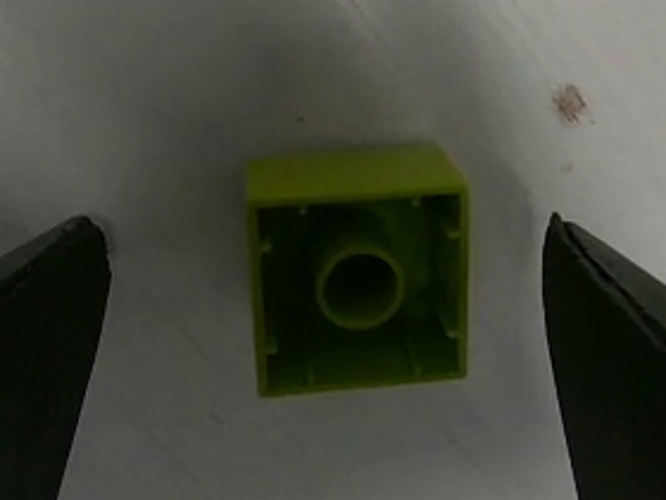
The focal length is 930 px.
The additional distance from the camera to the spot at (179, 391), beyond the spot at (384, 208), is 2.7 centimetres.
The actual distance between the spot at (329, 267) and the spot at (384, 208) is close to 1.3 centimetres.
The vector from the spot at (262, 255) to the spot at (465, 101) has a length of 4.3 centimetres.
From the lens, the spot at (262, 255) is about 13.5 centimetres away.
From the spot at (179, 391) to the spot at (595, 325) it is 7.8 centimetres.
